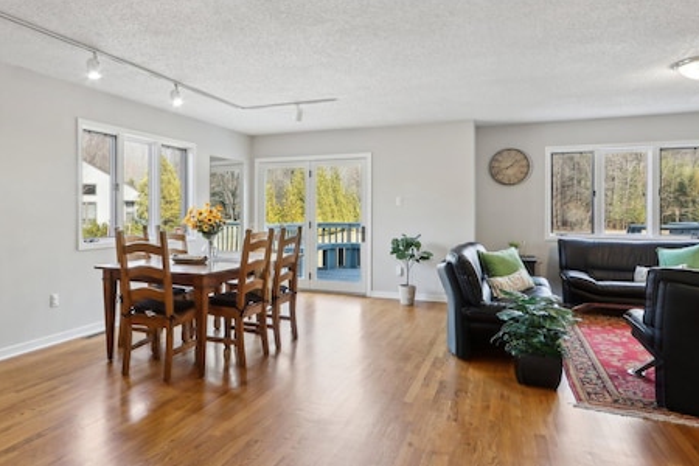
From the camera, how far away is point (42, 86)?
384 cm

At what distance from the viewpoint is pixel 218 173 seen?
718 cm

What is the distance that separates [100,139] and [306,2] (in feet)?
9.89

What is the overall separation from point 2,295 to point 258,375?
2216mm

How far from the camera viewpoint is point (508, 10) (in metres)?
2.91

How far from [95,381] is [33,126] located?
7.37ft

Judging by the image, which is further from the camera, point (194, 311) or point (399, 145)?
point (399, 145)

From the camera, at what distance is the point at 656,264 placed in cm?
608

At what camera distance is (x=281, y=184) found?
725 cm

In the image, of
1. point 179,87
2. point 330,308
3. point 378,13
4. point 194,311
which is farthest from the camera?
point 330,308

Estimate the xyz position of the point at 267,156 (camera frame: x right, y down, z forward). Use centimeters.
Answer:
(-130, -121, 728)

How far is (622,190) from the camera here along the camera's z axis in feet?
21.7

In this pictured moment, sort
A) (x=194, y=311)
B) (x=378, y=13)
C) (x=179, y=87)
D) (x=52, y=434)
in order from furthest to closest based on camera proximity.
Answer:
1. (x=179, y=87)
2. (x=194, y=311)
3. (x=378, y=13)
4. (x=52, y=434)

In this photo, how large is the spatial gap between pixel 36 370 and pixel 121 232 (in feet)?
4.08

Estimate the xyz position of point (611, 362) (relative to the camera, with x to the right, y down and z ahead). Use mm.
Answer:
(2044, 1016, 4080)

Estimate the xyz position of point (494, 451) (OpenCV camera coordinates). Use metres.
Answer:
(0.71, 1.08, 2.52)

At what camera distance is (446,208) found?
6527 mm

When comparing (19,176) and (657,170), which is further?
(657,170)

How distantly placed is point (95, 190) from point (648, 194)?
666 cm

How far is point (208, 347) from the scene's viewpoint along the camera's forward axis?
414 centimetres

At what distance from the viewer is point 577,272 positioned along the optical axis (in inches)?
242

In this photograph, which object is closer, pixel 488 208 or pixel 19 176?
pixel 19 176

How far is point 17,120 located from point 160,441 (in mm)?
2963
